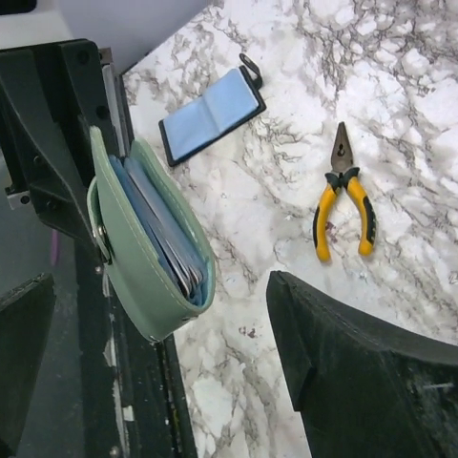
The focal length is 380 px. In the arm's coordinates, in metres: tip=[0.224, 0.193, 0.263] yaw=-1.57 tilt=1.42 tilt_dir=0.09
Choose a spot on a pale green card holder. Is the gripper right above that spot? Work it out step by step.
Pale green card holder: at (154, 302)
Spot straight below the gripper: (162, 280)
Offset right in the picture: about 0.001 m
Offset up in the picture: about -0.011 m
Picture right, in the arm's axes = (cos(yaw), sin(yaw)) = (cos(-1.57), sin(-1.57)) = (0.001, -1.000)
Picture up, in the arm's axes = (-sin(yaw), cos(yaw)) = (1.000, 0.001)
Move = offset right * picture right + offset up * picture up = 0.001 * (0.001, -1.000) + (-0.011) * (1.000, 0.001) = (-0.011, -0.001) m
New position = tip + move = (0.224, 0.193) + (-0.011, -0.001) = (0.213, 0.192) m
Distance to move = sqrt((-0.011)^2 + (-0.001)^2) = 0.011 m
Lined up (within 0.02 m)? 0.011 < 0.02, so yes
